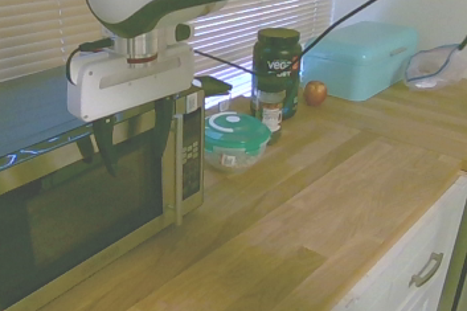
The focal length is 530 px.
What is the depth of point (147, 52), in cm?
66.7
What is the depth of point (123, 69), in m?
0.68
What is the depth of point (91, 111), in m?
0.67
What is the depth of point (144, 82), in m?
0.71
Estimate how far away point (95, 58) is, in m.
0.65
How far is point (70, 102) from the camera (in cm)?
66.8
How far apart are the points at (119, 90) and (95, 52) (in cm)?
6.0
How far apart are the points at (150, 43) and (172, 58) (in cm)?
8.1
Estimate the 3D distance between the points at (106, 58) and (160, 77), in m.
0.10
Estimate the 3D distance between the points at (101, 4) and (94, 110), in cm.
17.6
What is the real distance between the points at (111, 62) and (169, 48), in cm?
9.0
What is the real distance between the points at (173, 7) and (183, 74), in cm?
26.9
